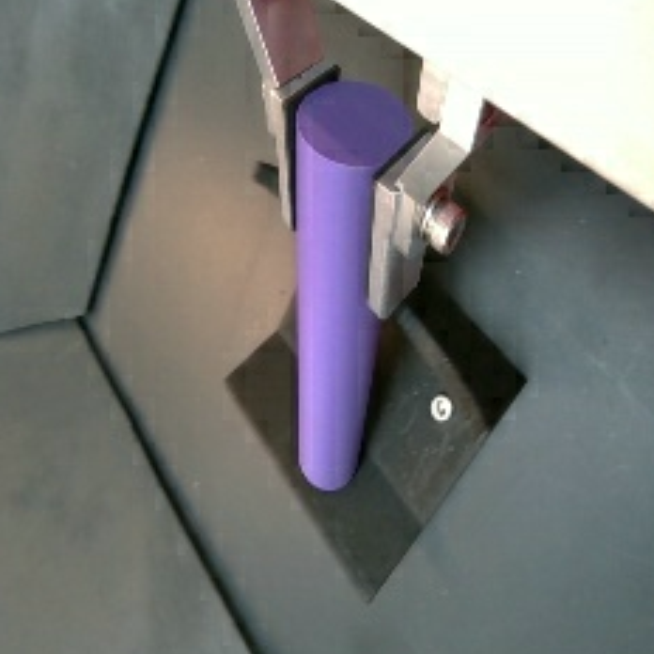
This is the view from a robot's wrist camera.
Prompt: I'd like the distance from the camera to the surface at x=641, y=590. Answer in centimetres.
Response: 18.1 centimetres

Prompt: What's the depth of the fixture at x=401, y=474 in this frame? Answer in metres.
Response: 0.230 metres

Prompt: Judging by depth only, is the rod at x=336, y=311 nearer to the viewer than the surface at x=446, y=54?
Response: no

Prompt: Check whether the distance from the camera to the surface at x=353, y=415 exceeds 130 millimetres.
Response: yes

